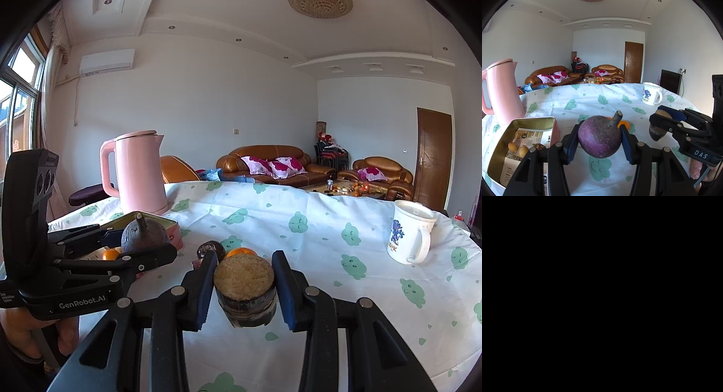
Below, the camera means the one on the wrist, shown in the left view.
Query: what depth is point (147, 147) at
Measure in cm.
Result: About 40.6 cm.
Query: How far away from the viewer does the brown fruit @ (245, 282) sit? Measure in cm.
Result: About 9.8 cm.
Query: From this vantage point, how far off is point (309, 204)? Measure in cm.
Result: About 41.4 cm.
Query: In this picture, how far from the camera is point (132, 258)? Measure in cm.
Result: About 11.5 cm.
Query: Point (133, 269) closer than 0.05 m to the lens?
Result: Nope.
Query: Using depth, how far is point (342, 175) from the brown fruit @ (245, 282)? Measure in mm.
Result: About 3583 mm.
